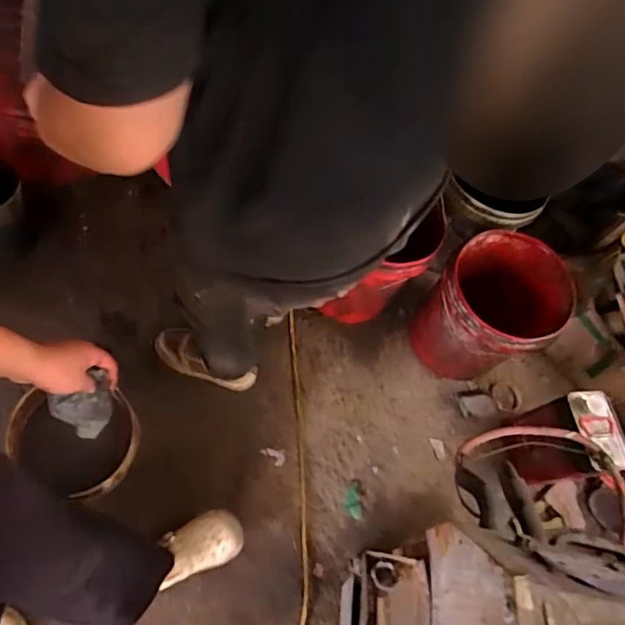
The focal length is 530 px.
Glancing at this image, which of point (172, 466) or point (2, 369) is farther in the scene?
point (172, 466)

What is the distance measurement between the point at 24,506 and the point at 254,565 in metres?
0.74

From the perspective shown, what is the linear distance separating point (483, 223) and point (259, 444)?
2.645 ft

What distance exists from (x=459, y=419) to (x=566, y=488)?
291 millimetres

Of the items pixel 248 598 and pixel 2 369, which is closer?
pixel 2 369

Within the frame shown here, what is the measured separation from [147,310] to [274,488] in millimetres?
572

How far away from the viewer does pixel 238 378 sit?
4.509 feet

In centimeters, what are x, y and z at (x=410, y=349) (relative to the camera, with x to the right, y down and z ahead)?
(26.8, 9.7, 153.9)

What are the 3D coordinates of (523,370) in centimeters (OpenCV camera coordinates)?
(59.0, 15.6, 159.4)

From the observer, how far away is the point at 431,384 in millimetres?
1509

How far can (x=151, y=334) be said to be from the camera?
4.596 feet

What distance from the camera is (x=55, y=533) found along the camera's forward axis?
28.01 inches

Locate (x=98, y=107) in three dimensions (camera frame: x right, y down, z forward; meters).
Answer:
(-0.150, -0.144, 0.343)

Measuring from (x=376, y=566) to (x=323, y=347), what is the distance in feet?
2.21

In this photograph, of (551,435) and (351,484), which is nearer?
(551,435)

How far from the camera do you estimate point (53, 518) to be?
2.294 feet

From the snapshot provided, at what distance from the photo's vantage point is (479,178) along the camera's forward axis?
1301 millimetres

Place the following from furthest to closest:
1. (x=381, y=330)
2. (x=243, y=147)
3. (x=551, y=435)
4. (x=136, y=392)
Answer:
(x=381, y=330)
(x=136, y=392)
(x=551, y=435)
(x=243, y=147)

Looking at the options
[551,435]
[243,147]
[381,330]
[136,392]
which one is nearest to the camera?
[243,147]

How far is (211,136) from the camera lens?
1.514ft

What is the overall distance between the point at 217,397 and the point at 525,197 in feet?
3.01

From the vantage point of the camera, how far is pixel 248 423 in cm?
138.8

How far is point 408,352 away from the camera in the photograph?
5.041 ft
